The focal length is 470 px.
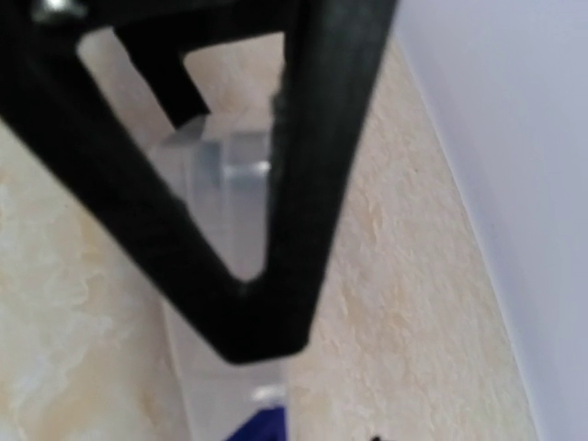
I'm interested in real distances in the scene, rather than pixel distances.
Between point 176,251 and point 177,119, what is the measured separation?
7.9cm

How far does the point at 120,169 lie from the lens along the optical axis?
6.2cm

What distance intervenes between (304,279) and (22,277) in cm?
18.2

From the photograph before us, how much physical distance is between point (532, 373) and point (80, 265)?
1.768ft

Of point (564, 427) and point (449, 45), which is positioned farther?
point (449, 45)

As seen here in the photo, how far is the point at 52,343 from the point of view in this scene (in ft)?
0.653

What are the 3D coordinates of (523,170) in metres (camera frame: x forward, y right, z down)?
(0.545, 0.291, -0.063)

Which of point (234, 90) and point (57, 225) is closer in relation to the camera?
point (57, 225)

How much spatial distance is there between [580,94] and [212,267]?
573 millimetres

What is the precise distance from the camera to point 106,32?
289mm

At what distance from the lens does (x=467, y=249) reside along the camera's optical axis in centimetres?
52.6

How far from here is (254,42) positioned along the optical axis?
39.8 cm

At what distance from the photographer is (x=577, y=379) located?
49.2cm

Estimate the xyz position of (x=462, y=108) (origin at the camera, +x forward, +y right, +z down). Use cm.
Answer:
(60.3, 23.4, -15.1)

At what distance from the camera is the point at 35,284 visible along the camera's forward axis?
204mm

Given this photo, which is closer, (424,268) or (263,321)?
(263,321)

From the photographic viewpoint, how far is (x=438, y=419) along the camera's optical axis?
0.371 m

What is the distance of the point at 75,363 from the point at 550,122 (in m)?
0.556

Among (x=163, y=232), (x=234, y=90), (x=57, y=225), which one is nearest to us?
(x=163, y=232)

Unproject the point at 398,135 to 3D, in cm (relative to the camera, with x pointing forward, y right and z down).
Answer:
(51.4, 12.2, -9.6)

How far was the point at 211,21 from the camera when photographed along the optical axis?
0.129 meters

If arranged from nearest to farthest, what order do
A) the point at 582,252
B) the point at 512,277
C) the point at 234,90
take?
the point at 234,90 < the point at 582,252 < the point at 512,277

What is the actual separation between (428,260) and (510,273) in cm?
17.5
